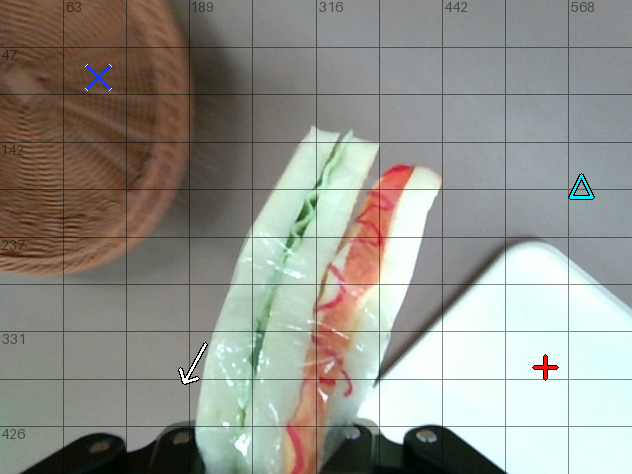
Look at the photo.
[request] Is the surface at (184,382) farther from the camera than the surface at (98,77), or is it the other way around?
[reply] The surface at (184,382) is farther.
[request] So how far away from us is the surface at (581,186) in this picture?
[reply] Somewhere near 0.367 m.
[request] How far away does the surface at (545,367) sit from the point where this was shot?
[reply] Approximately 0.420 m.
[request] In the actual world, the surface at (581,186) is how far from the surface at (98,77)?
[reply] About 0.400 m apart.
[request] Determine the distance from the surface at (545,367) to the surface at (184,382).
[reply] Close to 0.358 m.
